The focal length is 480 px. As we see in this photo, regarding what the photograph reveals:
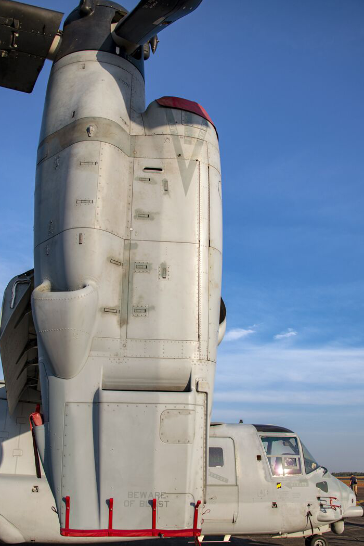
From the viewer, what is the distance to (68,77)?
10.1 m

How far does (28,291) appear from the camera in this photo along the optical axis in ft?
35.8

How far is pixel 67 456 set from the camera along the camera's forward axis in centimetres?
780

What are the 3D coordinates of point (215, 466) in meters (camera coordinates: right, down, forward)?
(0.91, 5.29, 13.10)

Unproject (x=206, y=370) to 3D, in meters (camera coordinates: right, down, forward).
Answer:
(0.44, 1.76, 8.66)

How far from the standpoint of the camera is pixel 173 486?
764 cm

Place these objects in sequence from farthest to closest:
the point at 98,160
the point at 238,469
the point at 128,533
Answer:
the point at 238,469, the point at 98,160, the point at 128,533

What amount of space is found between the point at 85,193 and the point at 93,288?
1786mm

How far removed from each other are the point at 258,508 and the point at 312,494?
1.63 meters

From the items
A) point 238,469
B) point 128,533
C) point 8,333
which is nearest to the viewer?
point 128,533

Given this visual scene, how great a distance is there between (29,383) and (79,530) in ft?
21.1

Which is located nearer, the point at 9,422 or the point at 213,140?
the point at 213,140

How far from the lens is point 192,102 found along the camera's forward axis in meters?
10.3

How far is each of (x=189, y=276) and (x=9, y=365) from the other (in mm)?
5409

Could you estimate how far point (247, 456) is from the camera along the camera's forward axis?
1328cm

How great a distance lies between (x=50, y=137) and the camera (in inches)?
385

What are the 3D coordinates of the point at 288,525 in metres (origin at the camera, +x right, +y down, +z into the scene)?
(2.84, 6.69, 12.61)

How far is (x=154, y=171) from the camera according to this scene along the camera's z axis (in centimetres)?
950

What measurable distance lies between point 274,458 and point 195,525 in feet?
21.3

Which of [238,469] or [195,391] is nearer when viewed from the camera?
[195,391]

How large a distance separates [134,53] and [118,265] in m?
5.13

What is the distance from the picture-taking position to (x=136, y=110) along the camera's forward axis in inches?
405

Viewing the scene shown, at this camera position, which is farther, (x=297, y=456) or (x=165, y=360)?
(x=297, y=456)
